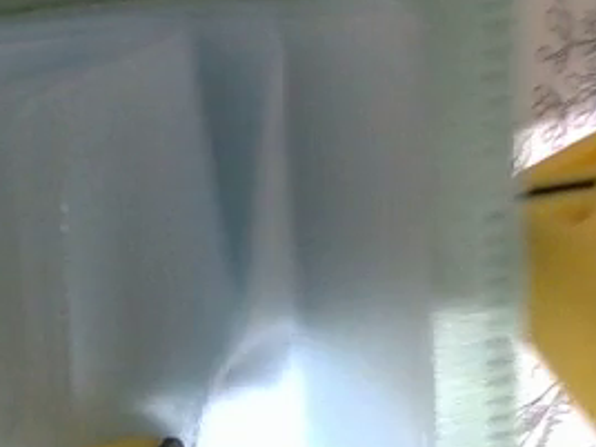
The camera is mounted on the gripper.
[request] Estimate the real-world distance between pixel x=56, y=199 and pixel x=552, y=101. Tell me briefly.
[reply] 0.10 metres
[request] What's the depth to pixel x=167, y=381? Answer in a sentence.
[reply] It's 0.11 metres away.
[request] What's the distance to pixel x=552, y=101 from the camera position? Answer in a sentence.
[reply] Its depth is about 0.16 metres.
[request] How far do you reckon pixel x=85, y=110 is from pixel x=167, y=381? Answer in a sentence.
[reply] I'd say 0.03 metres.
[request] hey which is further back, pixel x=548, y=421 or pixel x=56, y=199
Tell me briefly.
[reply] Pixel x=548, y=421, by depth.
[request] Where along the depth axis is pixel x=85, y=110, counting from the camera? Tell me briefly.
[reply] Somewhere near 0.09 metres.
